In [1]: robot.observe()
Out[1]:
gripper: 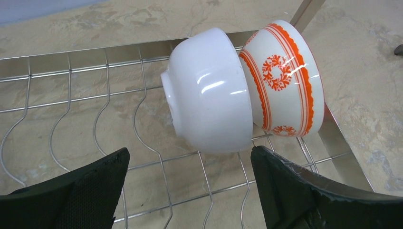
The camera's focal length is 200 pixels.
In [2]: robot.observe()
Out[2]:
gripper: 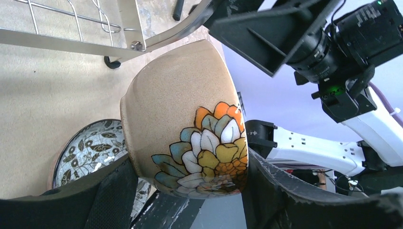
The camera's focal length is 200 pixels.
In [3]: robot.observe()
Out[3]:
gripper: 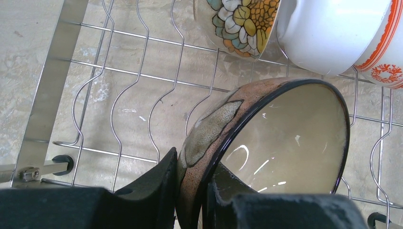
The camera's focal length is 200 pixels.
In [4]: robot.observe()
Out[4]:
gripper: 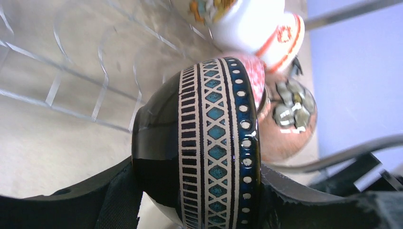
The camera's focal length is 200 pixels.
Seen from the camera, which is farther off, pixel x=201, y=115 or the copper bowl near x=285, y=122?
The copper bowl near x=285, y=122.

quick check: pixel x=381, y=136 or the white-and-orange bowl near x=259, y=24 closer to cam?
The white-and-orange bowl near x=259, y=24.

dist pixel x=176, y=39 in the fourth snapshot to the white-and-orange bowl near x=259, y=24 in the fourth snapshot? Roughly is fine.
13 cm.

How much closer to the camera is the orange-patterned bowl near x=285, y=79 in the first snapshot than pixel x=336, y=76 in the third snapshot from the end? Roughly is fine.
13 cm.

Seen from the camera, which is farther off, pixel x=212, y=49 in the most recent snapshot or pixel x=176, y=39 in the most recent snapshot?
Pixel x=212, y=49 in the most recent snapshot.

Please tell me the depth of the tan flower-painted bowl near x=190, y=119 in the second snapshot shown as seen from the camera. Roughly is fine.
10 cm.

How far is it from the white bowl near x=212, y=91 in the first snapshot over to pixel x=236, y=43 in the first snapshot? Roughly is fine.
14 cm.

